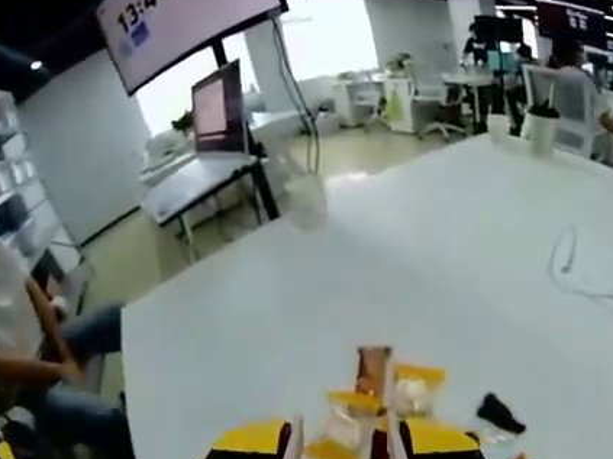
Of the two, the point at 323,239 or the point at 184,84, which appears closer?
the point at 323,239

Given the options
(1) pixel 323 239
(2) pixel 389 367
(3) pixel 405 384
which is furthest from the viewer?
(1) pixel 323 239

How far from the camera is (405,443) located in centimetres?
7.7

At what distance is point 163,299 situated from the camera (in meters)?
0.51

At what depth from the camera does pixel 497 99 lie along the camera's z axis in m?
3.05

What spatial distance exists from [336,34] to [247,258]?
16.544 feet

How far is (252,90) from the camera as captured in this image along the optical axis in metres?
4.17

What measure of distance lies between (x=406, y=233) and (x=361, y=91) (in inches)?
168.04

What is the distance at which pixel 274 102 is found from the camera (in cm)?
437.0

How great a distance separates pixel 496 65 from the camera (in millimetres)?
2791

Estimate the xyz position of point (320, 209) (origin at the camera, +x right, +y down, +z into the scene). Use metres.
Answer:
(0.026, -0.038, 0.567)

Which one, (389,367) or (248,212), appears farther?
(248,212)

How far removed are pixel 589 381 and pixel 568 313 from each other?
98 mm

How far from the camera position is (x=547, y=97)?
1346mm

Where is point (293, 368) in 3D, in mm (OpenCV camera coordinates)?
(-17, 152, 315)

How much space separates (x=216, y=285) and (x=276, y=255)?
0.11 metres

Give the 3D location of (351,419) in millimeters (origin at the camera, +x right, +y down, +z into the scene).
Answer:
(36, 163, 227)

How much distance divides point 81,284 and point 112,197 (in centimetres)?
174.7

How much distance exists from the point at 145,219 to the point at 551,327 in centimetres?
413.2

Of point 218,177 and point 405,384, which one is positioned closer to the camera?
point 405,384

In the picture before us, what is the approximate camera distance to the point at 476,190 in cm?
55.4

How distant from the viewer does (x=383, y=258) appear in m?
0.44

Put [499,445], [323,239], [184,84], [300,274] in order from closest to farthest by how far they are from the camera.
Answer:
[499,445] < [300,274] < [323,239] < [184,84]
